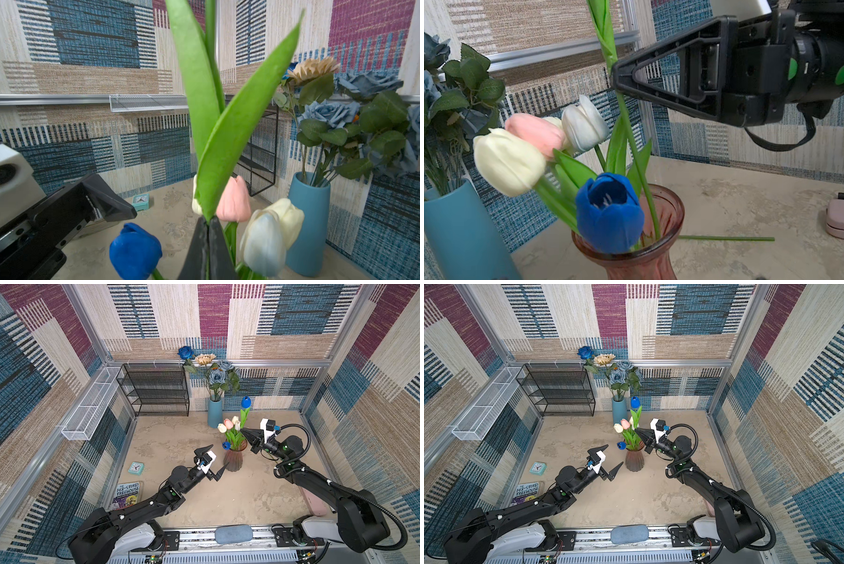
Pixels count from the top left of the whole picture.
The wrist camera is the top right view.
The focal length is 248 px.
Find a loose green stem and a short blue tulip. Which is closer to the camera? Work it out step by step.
Loose green stem: at (724, 238), depth ≈ 46.1 cm
Short blue tulip: at (609, 212), depth ≈ 10.6 cm
Comparison: 10.6 < 46.1
Closer to the camera: short blue tulip
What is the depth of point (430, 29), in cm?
45.3
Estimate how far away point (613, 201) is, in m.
0.11
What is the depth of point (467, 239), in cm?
37.1
